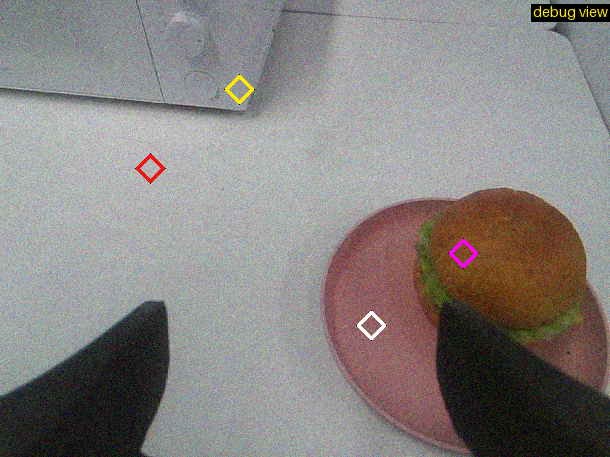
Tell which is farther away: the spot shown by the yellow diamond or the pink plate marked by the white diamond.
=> the spot shown by the yellow diamond
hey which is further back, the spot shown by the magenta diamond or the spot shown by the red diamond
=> the spot shown by the red diamond
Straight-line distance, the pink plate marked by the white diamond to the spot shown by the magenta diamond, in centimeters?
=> approx. 9.4 cm
